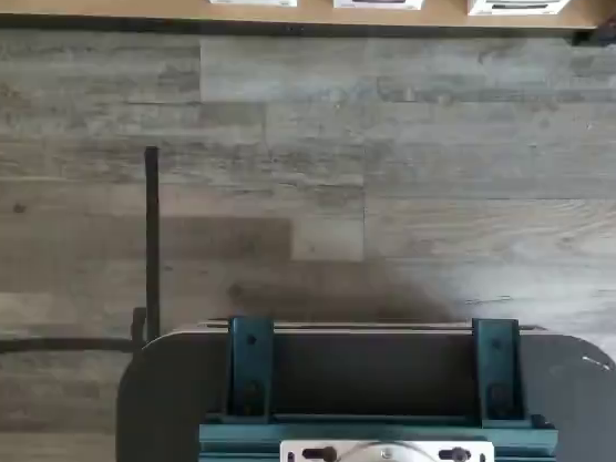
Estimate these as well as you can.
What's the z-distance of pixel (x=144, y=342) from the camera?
The camera is 1021 millimetres from pixel (x=144, y=342).
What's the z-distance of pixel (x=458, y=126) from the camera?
The camera is 986 millimetres from pixel (x=458, y=126).
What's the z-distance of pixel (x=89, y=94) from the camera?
The camera is 1015 millimetres from pixel (x=89, y=94).
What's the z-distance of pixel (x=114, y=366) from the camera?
The camera is 1025 millimetres from pixel (x=114, y=366).
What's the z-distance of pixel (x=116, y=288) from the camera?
The camera is 1020 millimetres from pixel (x=116, y=288).
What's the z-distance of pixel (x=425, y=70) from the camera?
The camera is 990 millimetres from pixel (x=425, y=70).
